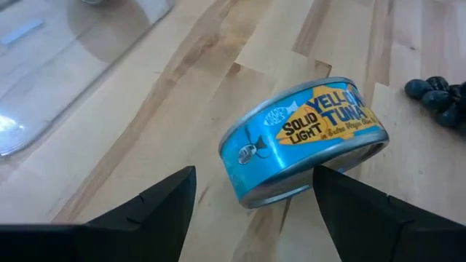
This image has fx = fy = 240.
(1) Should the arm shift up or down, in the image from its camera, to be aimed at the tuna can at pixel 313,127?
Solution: Up from the camera's view.
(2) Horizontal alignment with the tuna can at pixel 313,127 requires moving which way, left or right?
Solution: Right, I think.
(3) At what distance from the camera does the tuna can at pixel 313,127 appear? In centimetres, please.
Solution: Approximately 9.5 centimetres.
